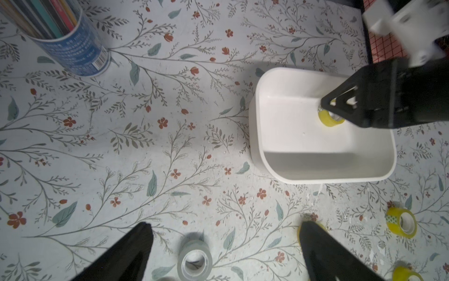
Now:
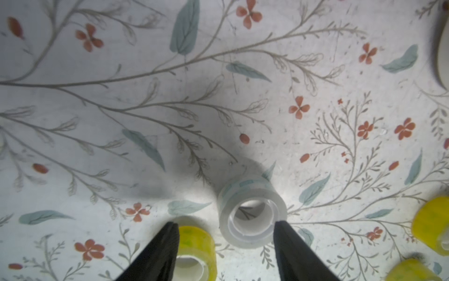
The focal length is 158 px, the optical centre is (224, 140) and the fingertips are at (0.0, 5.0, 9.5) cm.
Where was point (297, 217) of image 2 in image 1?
[226, 259]
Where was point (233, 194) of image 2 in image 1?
[182, 253]
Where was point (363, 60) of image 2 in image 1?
[227, 173]
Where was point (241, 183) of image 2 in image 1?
[186, 246]
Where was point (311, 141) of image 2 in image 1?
[218, 213]
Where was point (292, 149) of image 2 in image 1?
[210, 220]
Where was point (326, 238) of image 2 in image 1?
[251, 269]
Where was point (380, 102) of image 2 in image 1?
[243, 186]
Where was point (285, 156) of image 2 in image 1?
[208, 225]
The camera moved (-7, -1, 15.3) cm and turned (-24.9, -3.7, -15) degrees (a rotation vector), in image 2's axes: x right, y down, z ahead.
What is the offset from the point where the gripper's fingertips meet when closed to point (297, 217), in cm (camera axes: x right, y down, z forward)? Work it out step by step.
In image 1: (226, 259)
Lens distortion: small
With the camera's turn undone = (226, 259) rotated by (24.9, 3.7, 15) degrees = (218, 173)
Parallax in x = 218 - 297 = -79 px
Pixels from centre = 218 - 224 = -6 px
Depth = (focal length * move right - pixels from centre * move ahead) / parallax = (158 * (-7) - (-6) * 15.3) / (-79) = (-1106 - (-91.8)) / (-79) = -1014.2 / (-79) = 12.8 cm
Right of the camera: about 6.0 cm
Down from the camera: about 5.9 cm
Offset = (right, down, depth) - fingertips = (6.0, 5.9, 12.8) - (0.0, 5.0, 9.5) = (6.0, 0.9, 3.3) cm
Between the fingers? no
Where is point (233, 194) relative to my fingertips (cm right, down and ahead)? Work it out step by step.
In image 1: (182, 253)
Lens distortion: small
With the camera's turn undone = (182, 253) rotated by (24.9, 3.7, 15) degrees = (184, 159)
Parallax in x = 184 - 233 = -49 px
Pixels from centre = 184 - 224 = -40 px
Depth = (focal length * move right - pixels from centre * move ahead) / parallax = (158 * (-7) - (-40) * 15.3) / (-49) = (-1106 - (-612)) / (-49) = -494 / (-49) = 10.1 cm
Right of the camera: about 0.6 cm
Down from the camera: about 3.3 cm
Offset = (right, down, depth) - fingertips = (0.6, 3.3, 10.1) - (0.0, 5.0, 9.5) = (0.6, -1.7, 0.6) cm
Between the fingers? maybe
